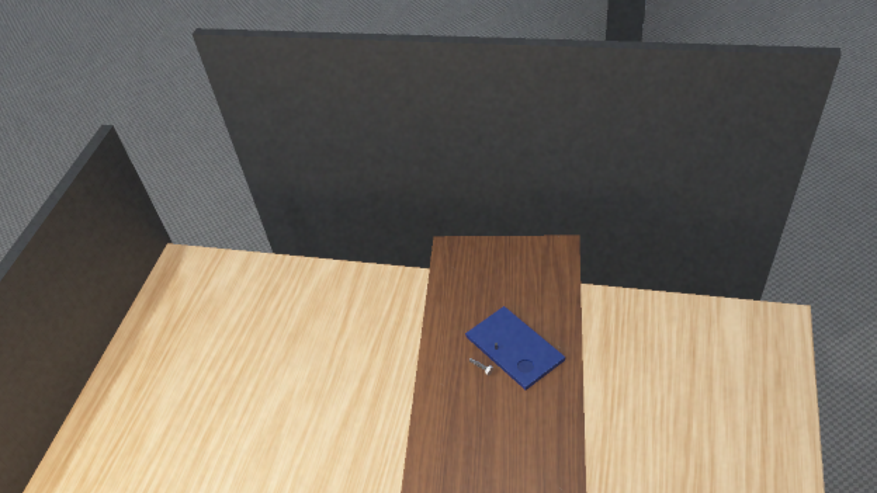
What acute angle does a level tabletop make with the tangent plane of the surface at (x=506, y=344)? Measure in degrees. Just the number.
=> 0
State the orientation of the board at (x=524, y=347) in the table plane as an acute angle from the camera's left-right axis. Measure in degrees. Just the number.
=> 51
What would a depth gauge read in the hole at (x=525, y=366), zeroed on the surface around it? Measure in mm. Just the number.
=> 3
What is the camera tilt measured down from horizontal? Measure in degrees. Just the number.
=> 45
